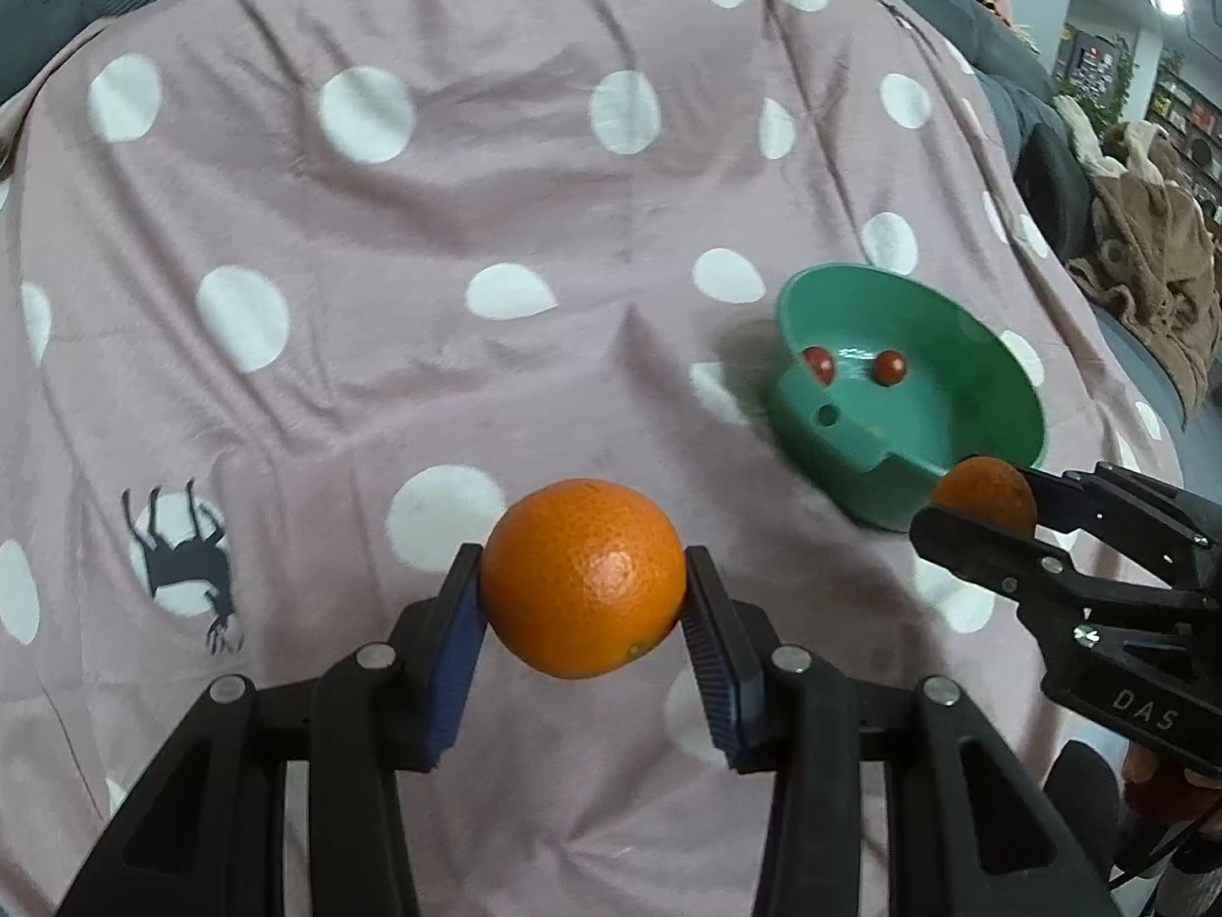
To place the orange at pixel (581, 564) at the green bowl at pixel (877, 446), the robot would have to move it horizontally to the right in the image.
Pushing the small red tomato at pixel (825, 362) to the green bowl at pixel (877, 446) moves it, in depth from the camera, closer
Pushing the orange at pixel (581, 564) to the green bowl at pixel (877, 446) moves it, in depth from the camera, farther
